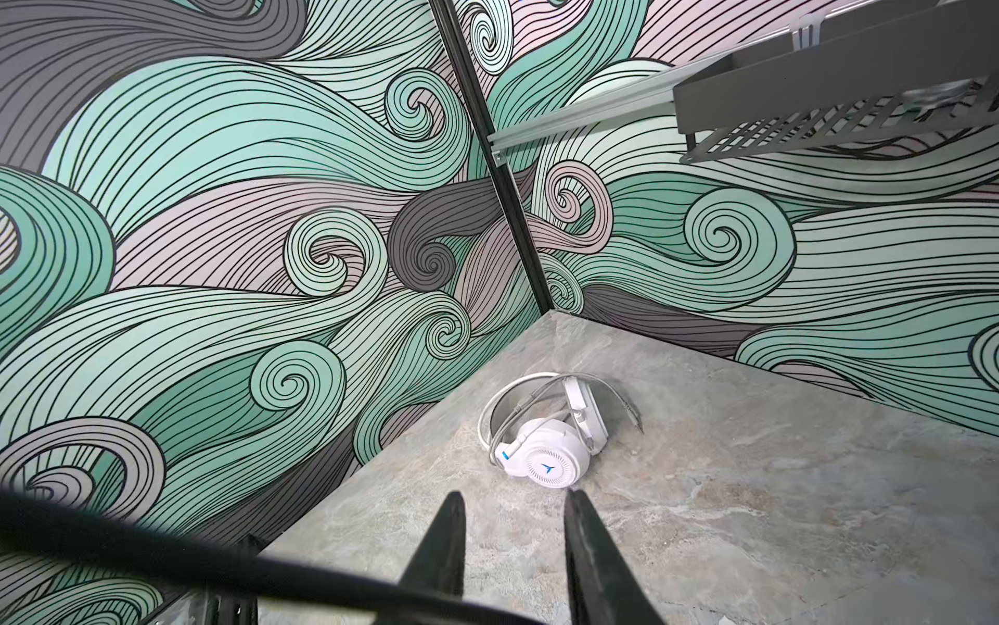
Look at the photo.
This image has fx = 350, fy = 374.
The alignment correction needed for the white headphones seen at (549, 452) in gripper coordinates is 49 millimetres to the right and 263 millimetres down.
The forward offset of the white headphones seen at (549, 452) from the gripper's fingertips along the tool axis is 256 millimetres.
